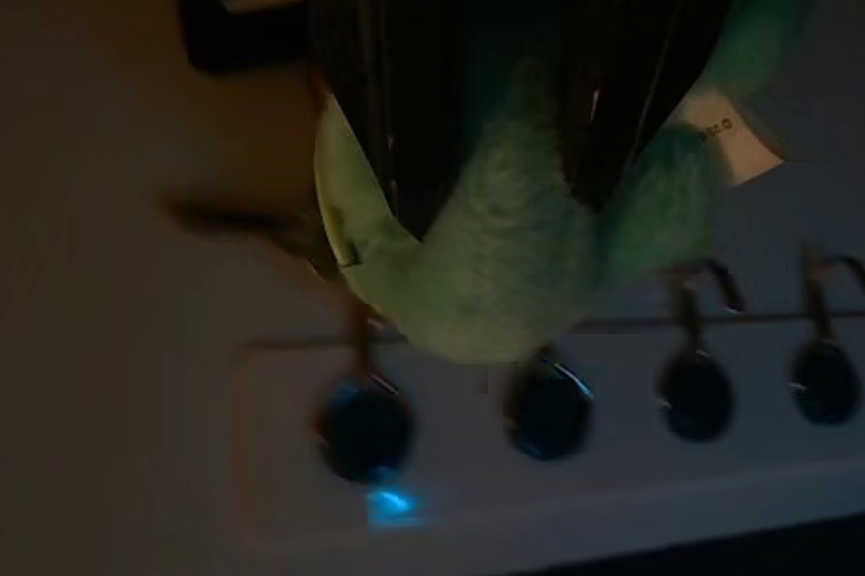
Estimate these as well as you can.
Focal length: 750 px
further back: the knobs near <545, 406> or the plush near <501, 256>: The knobs
the knobs near <545, 406> width (real): 21 mm
3D dist the knobs near <545, 406> to the plush near <501, 256>: 82 mm
